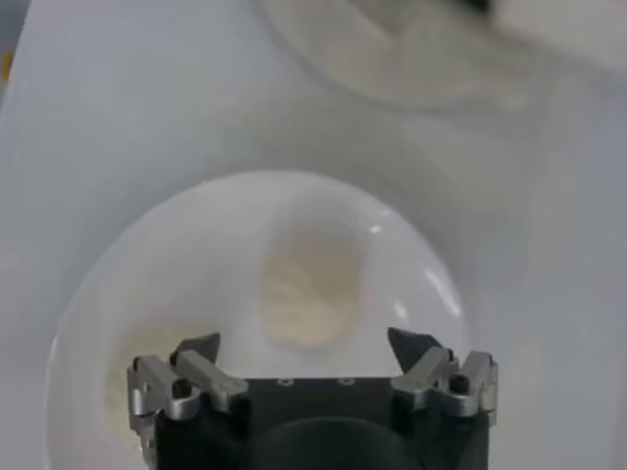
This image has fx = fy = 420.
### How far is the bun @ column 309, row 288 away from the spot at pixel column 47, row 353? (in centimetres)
Roughly 18.9 centimetres.

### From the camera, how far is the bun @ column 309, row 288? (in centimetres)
Roughly 32.5 centimetres.

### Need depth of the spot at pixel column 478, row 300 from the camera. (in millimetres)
Roughly 386 millimetres.

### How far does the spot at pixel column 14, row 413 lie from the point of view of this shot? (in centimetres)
Roughly 26.2 centimetres.

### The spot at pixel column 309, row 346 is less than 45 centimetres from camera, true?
Yes.

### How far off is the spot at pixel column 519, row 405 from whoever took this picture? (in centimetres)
Roughly 39.7 centimetres.

